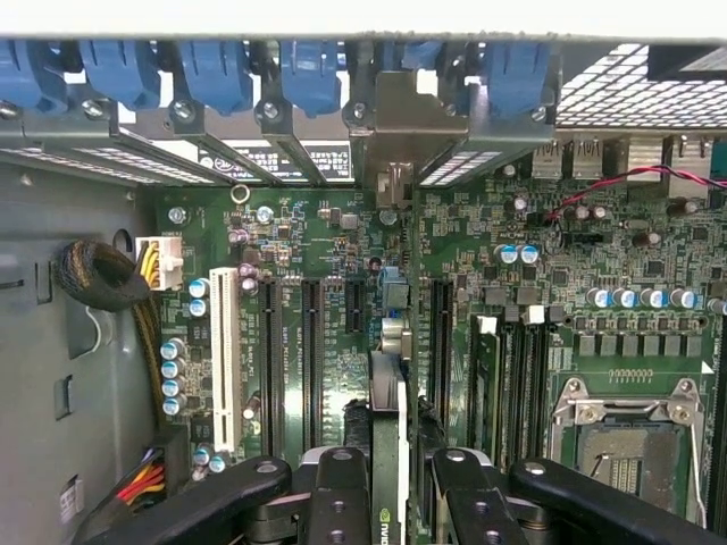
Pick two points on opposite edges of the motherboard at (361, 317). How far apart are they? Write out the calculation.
Real size ~ 27.3 cm
Edges: (162, 294), (718, 359)
Apparent size = sqrt((718 - 162)**2 + (359 - 294)**2) = 560 px
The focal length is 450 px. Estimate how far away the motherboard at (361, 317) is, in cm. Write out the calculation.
Depth = focal length * real size / apparent size = 450 * 27.3 / 560 = 21.9 cm
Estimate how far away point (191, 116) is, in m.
0.10
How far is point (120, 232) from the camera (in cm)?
19.6
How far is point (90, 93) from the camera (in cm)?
9.9
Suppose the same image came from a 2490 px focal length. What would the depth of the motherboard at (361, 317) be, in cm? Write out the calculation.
Depth = focal length * real size / apparent size = 2490 * 27.3 / 560 = 121.4 cm
